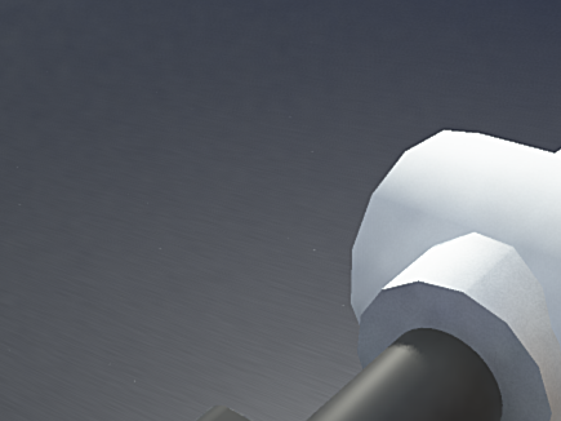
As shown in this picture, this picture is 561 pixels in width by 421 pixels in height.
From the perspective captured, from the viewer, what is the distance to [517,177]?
0.46 m

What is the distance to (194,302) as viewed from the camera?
3.376 feet

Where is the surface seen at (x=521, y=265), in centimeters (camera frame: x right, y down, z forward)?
(8.3, 1.9, 42.8)

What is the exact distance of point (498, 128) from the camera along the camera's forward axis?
122.9cm

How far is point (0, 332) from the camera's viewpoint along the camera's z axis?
1.04 m

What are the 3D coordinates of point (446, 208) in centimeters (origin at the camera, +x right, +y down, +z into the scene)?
(6.2, -0.1, 46.0)

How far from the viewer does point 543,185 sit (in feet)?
1.47

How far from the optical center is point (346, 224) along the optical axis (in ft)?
3.63

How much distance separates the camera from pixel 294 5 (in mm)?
1689

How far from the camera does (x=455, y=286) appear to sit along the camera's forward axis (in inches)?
16.35

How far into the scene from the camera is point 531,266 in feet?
1.40
